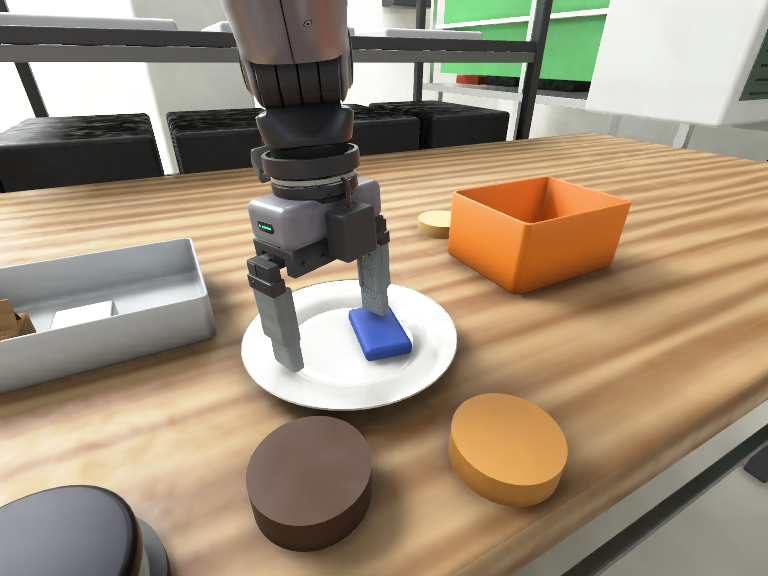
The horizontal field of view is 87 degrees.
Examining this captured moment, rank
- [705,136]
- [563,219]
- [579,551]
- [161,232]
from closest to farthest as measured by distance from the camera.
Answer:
[563,219] < [161,232] < [579,551] < [705,136]

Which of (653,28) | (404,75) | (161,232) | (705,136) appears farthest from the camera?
(404,75)

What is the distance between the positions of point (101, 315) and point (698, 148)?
5101mm

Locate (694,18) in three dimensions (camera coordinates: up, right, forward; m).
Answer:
(1.084, 1.249, 1.616)

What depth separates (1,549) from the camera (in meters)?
0.187

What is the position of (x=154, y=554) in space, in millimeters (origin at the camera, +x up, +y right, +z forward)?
(-145, -125, 219)

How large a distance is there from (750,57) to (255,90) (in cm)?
207.5

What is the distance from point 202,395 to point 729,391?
44.3cm

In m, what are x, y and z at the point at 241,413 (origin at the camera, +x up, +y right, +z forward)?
(-0.099, -0.112, 0.316)

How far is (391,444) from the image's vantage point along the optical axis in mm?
292

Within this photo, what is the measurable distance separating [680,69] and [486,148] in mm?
1149

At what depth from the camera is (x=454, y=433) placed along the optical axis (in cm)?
27.3

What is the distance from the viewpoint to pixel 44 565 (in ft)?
0.594

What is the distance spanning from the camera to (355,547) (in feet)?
0.756

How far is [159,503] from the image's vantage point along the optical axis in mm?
252

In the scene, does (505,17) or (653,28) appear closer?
(653,28)

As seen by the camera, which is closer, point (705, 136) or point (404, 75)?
point (705, 136)

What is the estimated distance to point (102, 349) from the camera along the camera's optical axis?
35.1 cm

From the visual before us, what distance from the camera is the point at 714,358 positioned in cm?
37.8

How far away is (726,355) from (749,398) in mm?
47

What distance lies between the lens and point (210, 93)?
6.877 feet

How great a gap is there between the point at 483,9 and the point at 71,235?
161.30 inches

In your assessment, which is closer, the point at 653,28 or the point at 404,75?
the point at 653,28
